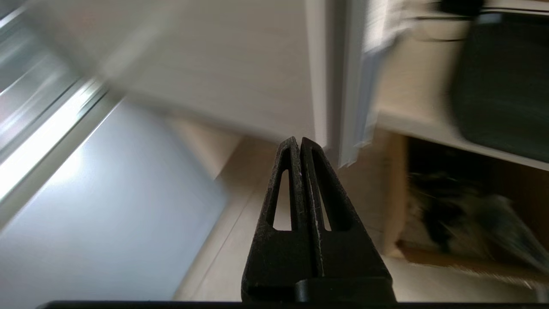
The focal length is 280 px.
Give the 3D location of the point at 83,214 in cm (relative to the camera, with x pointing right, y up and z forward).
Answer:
(-45.4, -13.8, 64.0)

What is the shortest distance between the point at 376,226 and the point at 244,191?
611 millimetres

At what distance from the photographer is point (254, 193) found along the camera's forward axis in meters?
1.32

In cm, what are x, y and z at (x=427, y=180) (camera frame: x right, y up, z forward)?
(59.8, -9.6, 109.8)

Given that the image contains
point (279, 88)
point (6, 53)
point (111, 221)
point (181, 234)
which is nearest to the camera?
point (279, 88)

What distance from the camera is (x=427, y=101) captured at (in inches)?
17.62

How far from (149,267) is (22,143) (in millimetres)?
518

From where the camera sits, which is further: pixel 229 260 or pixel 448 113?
pixel 229 260

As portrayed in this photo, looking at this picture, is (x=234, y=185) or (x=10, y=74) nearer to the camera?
(x=10, y=74)

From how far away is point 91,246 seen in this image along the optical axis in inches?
26.75

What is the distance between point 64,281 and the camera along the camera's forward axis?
0.64 metres

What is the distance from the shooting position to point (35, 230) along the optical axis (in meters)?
0.56

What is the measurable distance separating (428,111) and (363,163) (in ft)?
2.90

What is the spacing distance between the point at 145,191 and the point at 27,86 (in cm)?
36.5

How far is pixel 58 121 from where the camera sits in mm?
603

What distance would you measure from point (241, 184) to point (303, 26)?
1.14 meters

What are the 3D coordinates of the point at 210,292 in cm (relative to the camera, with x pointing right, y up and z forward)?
(-27.3, -55.6, 112.3)

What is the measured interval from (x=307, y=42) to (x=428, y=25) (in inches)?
15.29

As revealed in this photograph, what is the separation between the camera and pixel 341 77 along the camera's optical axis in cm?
32.3

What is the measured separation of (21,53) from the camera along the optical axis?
1.709 feet

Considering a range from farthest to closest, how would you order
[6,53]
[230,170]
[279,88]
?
[230,170]
[6,53]
[279,88]

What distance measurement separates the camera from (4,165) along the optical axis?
542 millimetres

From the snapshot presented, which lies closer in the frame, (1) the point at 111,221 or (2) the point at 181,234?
(1) the point at 111,221
